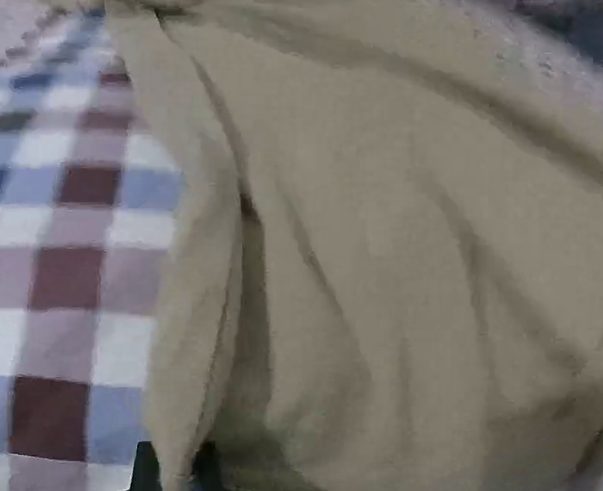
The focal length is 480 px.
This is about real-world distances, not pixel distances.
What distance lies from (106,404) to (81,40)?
31.2cm

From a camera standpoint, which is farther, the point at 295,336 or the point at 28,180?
the point at 28,180

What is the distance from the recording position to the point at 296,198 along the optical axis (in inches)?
7.38

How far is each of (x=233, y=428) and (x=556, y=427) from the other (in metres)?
0.119

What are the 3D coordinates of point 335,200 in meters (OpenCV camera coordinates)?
(0.014, -0.018, 0.191)

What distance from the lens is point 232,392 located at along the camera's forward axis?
4.97 inches

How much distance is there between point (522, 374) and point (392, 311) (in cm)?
5.5

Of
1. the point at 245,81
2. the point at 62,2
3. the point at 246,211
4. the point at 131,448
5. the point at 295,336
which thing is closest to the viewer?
the point at 131,448

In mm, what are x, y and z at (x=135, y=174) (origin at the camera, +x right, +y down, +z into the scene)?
(-68, -31, 191)

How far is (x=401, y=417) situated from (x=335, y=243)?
0.067 meters

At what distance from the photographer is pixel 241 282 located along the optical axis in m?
0.143

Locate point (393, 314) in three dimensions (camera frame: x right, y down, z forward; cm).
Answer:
(3.2, 2.2, 15.9)

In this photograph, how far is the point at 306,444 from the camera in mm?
126

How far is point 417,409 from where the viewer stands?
140 millimetres

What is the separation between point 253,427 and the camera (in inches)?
4.84

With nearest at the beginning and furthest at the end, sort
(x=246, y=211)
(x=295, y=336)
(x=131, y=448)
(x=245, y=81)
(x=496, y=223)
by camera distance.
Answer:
1. (x=131, y=448)
2. (x=295, y=336)
3. (x=246, y=211)
4. (x=496, y=223)
5. (x=245, y=81)

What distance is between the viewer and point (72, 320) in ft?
0.465

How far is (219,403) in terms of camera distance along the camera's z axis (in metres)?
0.118

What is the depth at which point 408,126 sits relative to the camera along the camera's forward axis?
0.244m

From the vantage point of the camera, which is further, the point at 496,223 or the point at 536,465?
the point at 496,223

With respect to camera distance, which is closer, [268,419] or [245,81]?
[268,419]

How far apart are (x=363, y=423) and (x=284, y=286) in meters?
0.050

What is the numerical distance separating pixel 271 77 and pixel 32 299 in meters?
0.181
